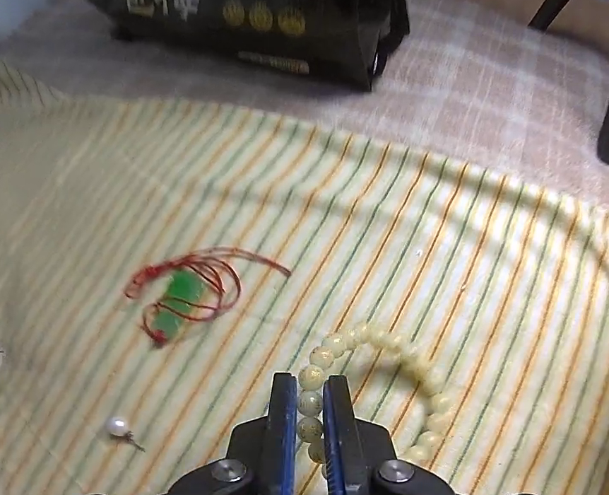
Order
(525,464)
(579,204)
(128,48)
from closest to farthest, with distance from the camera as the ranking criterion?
(525,464) < (579,204) < (128,48)

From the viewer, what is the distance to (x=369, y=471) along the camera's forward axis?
7.9 centimetres

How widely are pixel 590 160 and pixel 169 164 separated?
0.229 metres

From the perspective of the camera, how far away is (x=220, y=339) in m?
0.172

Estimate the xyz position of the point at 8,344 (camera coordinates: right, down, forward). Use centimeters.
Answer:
(-15.1, 4.8, 18.1)

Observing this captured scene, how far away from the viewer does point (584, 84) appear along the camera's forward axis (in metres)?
0.227

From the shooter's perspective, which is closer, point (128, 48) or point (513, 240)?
point (513, 240)

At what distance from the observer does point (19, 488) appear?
14.6 centimetres

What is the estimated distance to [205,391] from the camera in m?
0.163

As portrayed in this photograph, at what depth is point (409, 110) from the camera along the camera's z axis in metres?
0.224

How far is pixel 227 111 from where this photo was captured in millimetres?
230

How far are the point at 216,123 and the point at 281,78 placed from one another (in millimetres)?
50

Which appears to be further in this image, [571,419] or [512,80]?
[512,80]

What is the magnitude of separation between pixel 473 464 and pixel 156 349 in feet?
0.444

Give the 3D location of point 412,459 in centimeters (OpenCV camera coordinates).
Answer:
(3.9, 7.6, 13.9)

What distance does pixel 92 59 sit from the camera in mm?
291

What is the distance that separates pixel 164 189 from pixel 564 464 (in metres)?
0.219
